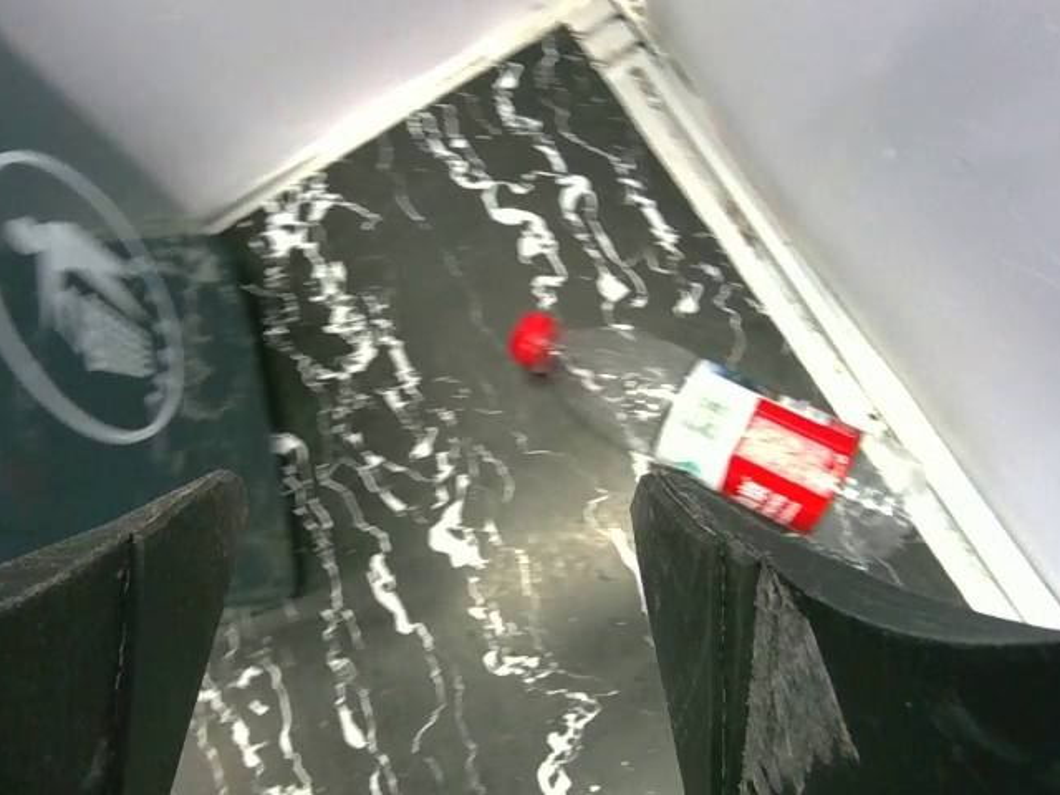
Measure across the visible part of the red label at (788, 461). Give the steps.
True span ≈ 5.0 cm
Edge pixels: (740, 437), (836, 485)
Span in pixels = sqrt((836 - 740)^2 + (485 - 437)^2) = 107 px
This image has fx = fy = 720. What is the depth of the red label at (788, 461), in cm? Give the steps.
Distance = focal length * true span / span in pixels = 720 * 5.0 / 107 = 33.6 cm
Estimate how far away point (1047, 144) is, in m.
0.246
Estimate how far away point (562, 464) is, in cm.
44.2
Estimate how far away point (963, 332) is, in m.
0.346
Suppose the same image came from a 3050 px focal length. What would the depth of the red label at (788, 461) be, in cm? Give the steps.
Distance = focal length * true span / span in pixels = 3050 * 5.0 / 107 = 142.5 cm
